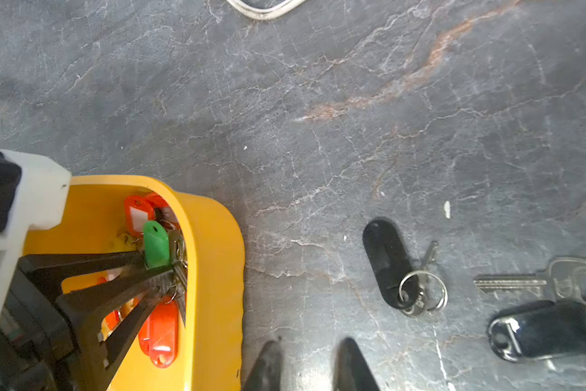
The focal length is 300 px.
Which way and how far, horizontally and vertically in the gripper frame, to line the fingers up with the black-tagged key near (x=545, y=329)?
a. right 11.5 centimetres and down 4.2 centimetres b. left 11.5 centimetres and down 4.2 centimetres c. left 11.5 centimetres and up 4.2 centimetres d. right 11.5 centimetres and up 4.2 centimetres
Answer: a. right 11.5 centimetres and down 4.2 centimetres
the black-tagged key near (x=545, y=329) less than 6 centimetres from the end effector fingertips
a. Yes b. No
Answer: b. No
